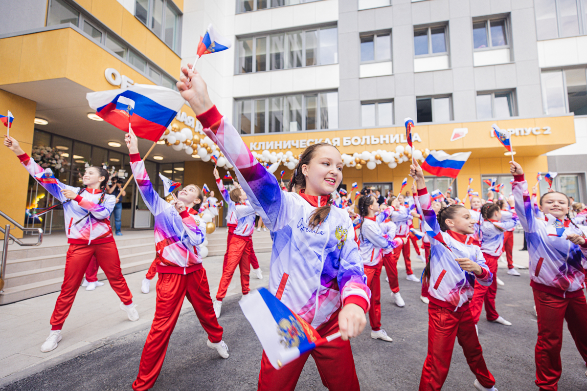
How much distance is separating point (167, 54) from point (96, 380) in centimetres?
1255

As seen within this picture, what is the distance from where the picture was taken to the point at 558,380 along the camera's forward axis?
9.21 feet

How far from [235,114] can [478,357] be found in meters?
15.3

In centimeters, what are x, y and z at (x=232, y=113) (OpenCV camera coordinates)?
(-354, -479, 1543)

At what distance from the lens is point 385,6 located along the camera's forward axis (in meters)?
14.3

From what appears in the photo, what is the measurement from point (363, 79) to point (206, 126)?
14864mm

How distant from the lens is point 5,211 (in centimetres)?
622

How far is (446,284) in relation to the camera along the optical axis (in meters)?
2.54

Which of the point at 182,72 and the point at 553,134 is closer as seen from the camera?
the point at 182,72

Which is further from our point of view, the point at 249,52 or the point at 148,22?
the point at 249,52

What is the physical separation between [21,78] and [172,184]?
5.92 metres

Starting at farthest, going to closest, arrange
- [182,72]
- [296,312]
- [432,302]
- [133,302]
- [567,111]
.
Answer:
[567,111] > [133,302] > [432,302] > [296,312] > [182,72]

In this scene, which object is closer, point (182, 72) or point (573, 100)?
point (182, 72)

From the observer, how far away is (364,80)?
14203mm

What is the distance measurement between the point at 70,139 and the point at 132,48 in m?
4.13

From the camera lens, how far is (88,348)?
3295 mm

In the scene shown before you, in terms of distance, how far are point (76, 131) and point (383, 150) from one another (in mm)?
11909

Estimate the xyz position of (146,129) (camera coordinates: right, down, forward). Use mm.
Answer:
(-1623, -727, 2932)

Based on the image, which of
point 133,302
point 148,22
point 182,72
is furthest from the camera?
point 148,22

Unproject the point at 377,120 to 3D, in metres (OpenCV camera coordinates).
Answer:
(4.50, -3.97, 14.14)

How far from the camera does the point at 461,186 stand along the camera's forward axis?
13.2 m

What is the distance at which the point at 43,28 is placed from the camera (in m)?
6.22

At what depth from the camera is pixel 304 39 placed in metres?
15.3
